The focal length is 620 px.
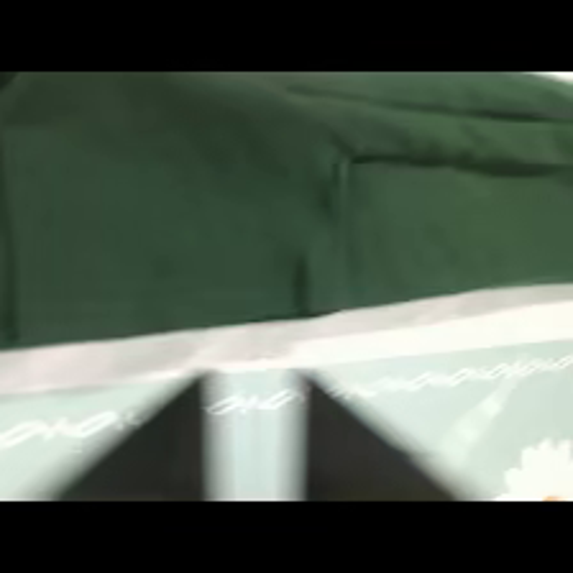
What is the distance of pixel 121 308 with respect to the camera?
309 millimetres

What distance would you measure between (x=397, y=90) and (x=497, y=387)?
8.40 inches

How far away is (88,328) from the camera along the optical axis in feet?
0.99

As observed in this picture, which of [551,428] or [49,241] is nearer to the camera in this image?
[49,241]

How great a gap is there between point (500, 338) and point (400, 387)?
9.4cm

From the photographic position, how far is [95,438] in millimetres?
302

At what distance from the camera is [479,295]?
0.42 m

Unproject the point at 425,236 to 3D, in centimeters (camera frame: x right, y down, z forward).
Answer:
(10.4, -3.9, 40.2)

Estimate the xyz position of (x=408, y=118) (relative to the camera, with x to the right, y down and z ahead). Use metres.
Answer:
(0.091, -0.115, 0.398)

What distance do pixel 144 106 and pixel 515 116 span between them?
277 millimetres

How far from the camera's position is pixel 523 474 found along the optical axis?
436mm

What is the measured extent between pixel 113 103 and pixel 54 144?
0.04m

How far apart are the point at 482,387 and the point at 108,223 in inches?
10.74

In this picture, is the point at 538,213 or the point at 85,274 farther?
the point at 538,213

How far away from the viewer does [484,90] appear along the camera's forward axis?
0.43 m

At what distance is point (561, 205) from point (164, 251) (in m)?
0.31

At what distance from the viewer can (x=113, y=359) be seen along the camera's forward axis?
0.31m

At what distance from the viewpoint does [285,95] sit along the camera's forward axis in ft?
1.17

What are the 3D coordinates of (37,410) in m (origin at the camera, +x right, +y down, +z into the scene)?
(-0.109, 0.054, 0.290)

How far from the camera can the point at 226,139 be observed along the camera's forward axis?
13.29 inches
